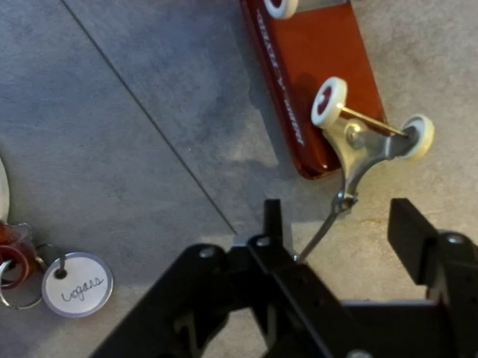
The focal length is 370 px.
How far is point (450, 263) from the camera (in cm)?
10.4
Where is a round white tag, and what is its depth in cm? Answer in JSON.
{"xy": [77, 294], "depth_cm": 17.8}
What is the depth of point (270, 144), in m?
0.19
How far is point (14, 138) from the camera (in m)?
0.17
